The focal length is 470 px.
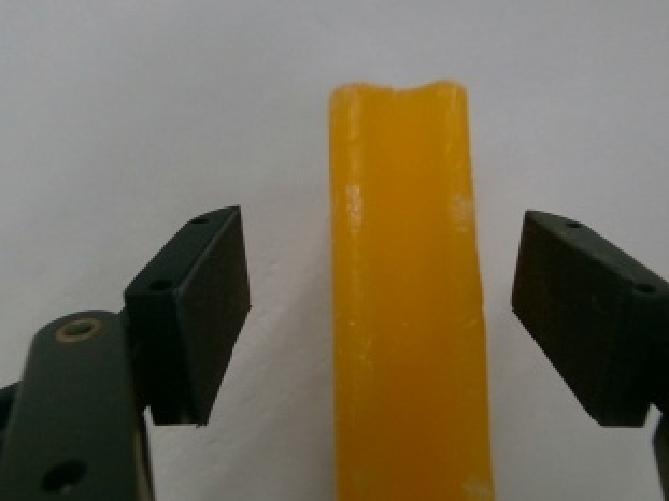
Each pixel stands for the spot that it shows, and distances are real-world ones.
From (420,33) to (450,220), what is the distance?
111 millimetres

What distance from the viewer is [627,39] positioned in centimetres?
17.1

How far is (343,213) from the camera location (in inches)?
3.75

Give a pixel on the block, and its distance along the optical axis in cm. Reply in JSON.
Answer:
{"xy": [407, 319], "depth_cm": 8.9}

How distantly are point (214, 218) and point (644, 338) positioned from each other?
0.084m

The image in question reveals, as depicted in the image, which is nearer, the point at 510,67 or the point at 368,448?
the point at 368,448

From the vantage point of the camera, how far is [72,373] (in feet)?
0.214

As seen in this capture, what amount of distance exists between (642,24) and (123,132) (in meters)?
0.197

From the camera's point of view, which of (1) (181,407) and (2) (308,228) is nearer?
(1) (181,407)

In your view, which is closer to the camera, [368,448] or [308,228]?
[368,448]

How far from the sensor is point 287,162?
16.6cm

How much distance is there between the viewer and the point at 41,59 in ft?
0.580

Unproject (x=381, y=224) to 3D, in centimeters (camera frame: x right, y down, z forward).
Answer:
(1.0, -0.5, 9.3)

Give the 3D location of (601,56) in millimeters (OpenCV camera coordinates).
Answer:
(100, -72, 170)

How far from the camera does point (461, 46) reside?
173 millimetres

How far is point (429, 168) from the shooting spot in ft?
0.313

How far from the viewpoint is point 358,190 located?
0.095 metres

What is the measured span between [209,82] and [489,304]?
0.417 ft
